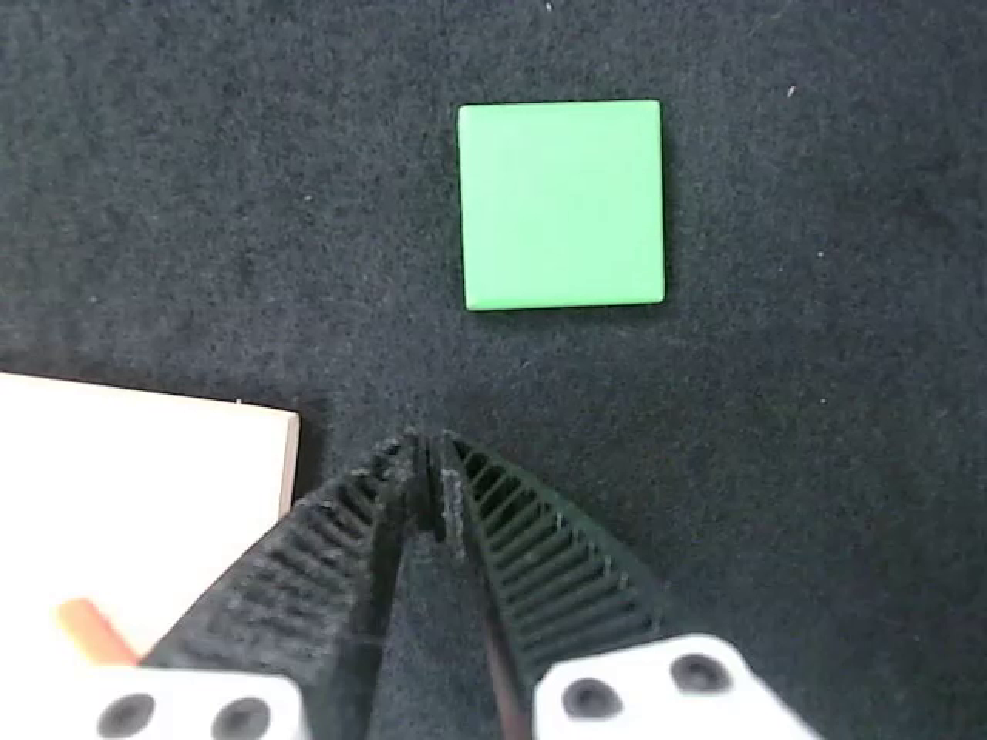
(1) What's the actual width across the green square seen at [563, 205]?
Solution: about 0.036 m
